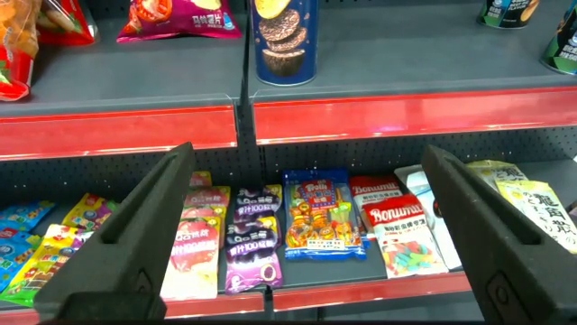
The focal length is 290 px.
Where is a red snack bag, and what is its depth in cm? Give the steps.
Position in the image: (160, 18)
Edge pixels: (129, 21), (232, 17)
Size in pixels = sqrt((232 - 129)**2 + (21 - 17)**2) = 103 px
True size ~ 13.8 cm
Distance = focal length * true size / size in pixels = 290 * 13.8 / 103 = 38.9 cm
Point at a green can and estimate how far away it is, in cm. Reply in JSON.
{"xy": [560, 55], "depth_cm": 31.9}
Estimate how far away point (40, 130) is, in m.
0.269
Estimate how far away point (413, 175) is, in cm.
68.5
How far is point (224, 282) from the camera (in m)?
0.568
